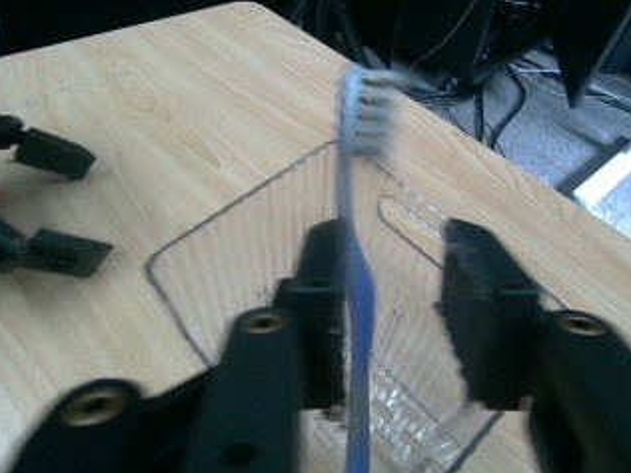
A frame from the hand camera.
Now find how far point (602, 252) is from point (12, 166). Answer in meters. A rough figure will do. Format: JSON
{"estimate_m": 0.42}
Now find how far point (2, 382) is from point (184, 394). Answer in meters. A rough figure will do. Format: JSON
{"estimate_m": 0.21}
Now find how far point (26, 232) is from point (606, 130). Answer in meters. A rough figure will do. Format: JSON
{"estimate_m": 1.71}
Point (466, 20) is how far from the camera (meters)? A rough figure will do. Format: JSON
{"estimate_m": 1.31}
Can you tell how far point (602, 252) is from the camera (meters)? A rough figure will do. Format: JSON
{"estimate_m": 0.30}
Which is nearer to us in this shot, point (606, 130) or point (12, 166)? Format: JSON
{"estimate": "point (12, 166)"}
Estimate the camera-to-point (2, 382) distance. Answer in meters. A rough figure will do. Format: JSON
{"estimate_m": 0.22}
